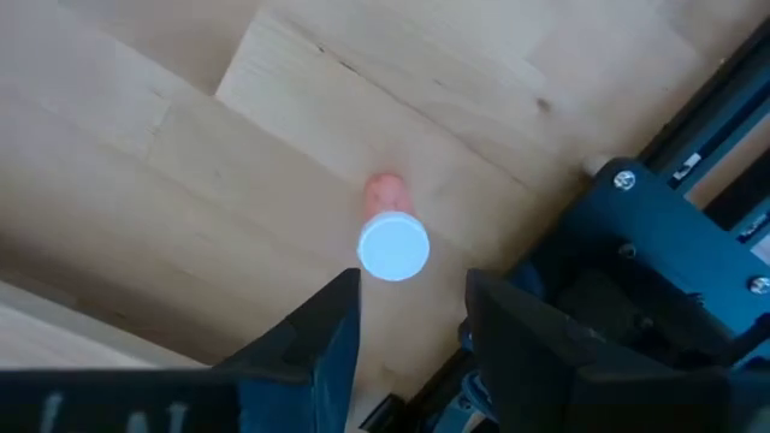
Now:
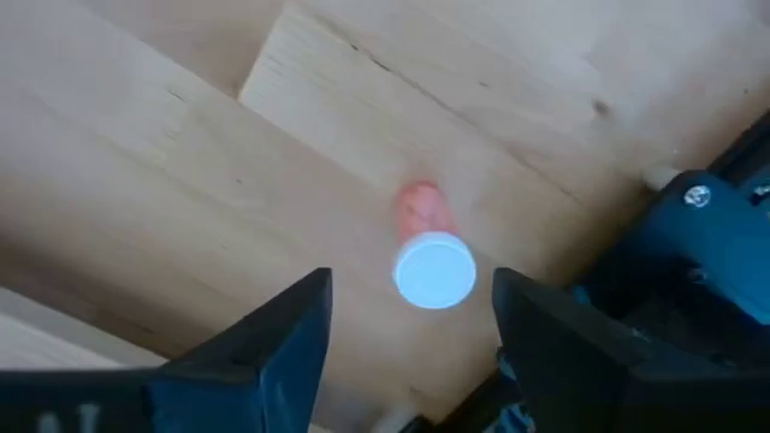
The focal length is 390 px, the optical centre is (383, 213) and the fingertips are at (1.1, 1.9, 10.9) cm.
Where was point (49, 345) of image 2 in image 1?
[52, 336]
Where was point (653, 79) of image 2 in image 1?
[587, 79]
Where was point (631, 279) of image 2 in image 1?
[571, 255]
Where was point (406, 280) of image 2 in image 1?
[368, 255]
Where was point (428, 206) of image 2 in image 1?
[392, 193]
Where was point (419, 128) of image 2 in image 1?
[383, 123]
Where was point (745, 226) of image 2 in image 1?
[667, 206]
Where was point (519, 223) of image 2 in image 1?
[473, 207]
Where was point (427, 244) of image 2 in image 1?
[386, 222]
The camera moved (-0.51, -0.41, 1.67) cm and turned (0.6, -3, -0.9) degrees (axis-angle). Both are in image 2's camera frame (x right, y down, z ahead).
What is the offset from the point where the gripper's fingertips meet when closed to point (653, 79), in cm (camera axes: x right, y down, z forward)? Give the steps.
Same point in image 1: (587, 79)
Lens distortion: small
With the camera's turn undone = (587, 79) rotated by (-0.6, 3, 0.9) degrees = (615, 83)
Shift in x = 615 − 653 = -38 px
Pixels from centre = 615 − 383 = 232 px
Depth = (focal length × move right − pixels from centre × move ahead) ÷ shift = (390 × (-0.51) − 232 × 1.67) ÷ (-38) = (-198.9 − 387.44) ÷ (-38) = -586.34 ÷ (-38) = 15.4 cm
Right of the camera ≈ 10.9 cm
Down from the camera ≈ -5.4 cm
Offset = (right, down, depth) − fingertips = (10.9, -5.4, 15.4) − (1.1, 1.9, 10.9) = (9.8, -7.3, 4.5) cm
Would the fingertips close on that exact spot? no
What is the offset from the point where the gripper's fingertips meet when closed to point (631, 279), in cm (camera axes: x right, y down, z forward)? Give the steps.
Same point in image 1: (571, 255)
Lens distortion: small
With the camera's turn undone = (571, 255) rotated by (-0.6, 3, 0.9) degrees = (596, 264)
Shift in x = 596 − 631 = -35 px
Pixels from centre = 596 − 383 = 213 px
Depth = (focal length × move right − pixels from centre × move ahead) ÷ shift = (390 × (-0.51) − 213 × 1.67) ÷ (-35) = (-198.9 − 355.71) ÷ (-35) = -554.61 ÷ (-35) = 15.8 cm
Right of the camera = (x − centre x) × depth ÷ focal length = (631 − 383) × 15.8 ÷ 390 = 10.0 cm
Down from the camera = (y − centre y) × depth ÷ focal length = (279 − 213) × 15.8 ÷ 390 = 2.7 cm
Offset = (right, down, depth) − fingertips = (10.0, 2.7, 15.8) − (1.1, 1.9, 10.9) = (8.9, 0.8, 4.9) cm
Would the fingertips close on that exact spot? no
